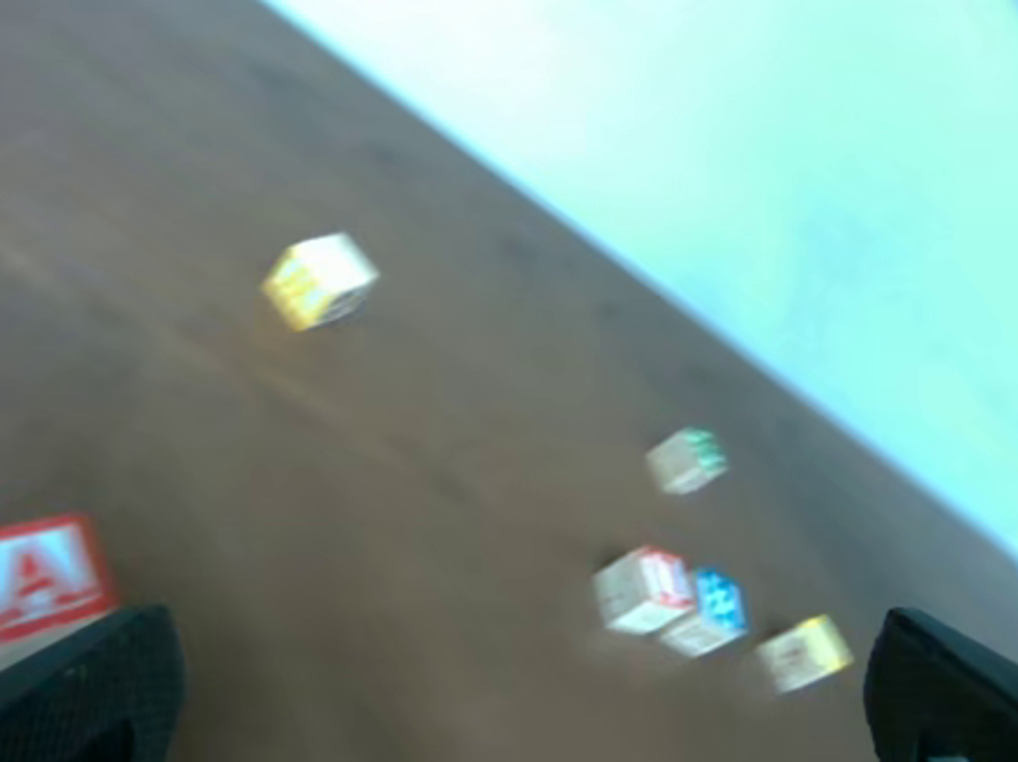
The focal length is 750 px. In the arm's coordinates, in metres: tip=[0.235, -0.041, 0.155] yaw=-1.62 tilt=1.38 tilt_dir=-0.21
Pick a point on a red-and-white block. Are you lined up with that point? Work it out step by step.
Red-and-white block: at (17, 589)
Going straight down, the gripper lands: below the picture
Offset right in the picture ≈ -0.049 m
Offset up in the picture ≈ 0.056 m
Picture right, in the arm's axes = (cos(yaw), sin(yaw)) = (cos(-1.62), sin(-1.62)) = (-0.049, -0.999)
Picture up, in the arm's axes = (-sin(yaw), cos(yaw)) = (0.999, -0.049)
Move = offset right · picture right + offset up · picture up = -0.049 · (-0.049, -0.999) + 0.056 · (0.999, -0.049) = (0.058, 0.046) m
New position = tip + move = (0.235, -0.041) + (0.058, 0.046) = (0.293, 0.005) m
Distance to move = √(0.058² + 0.046²) = 0.074 m
Lined up (within 0.02 m)? 0.074 ≥ 0.02, so no
